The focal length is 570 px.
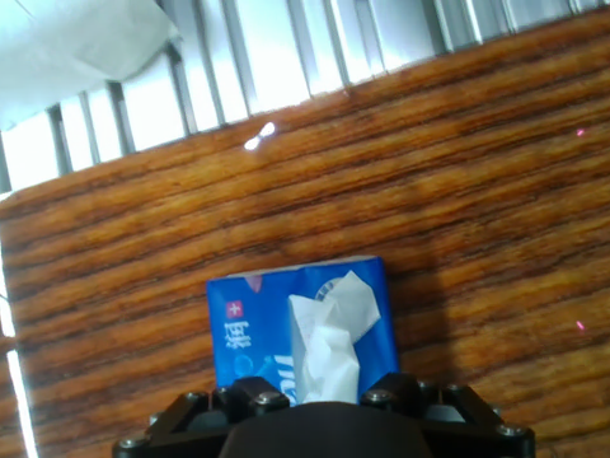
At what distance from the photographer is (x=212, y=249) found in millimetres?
346

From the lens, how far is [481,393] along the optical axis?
32.4 cm

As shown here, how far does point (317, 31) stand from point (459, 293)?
0.589ft

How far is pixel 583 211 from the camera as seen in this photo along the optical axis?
32.6cm

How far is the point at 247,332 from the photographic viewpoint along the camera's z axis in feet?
0.956

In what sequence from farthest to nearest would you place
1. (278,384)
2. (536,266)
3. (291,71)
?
1. (291,71)
2. (536,266)
3. (278,384)

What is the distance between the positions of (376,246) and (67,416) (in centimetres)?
20.6

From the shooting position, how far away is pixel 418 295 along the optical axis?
1.089 feet

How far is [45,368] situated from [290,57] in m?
0.236

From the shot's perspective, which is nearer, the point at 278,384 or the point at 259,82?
the point at 278,384

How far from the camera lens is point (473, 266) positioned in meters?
0.330

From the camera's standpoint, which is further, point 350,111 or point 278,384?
point 350,111

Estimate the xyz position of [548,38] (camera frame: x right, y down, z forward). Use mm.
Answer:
(145, -113, 336)

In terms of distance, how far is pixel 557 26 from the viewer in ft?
1.101

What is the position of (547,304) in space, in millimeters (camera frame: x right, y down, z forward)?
(139, 43, 324)

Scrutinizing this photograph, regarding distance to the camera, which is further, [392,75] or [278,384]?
[392,75]

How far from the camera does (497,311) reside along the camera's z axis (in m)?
0.327

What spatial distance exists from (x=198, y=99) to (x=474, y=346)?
8.68 inches

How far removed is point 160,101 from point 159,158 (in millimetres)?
36

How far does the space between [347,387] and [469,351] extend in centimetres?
9.1

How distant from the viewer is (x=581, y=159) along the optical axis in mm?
329

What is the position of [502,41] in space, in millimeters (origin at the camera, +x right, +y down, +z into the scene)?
(118, -112, 338)

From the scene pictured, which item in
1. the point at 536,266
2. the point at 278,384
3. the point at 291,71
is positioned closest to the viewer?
the point at 278,384
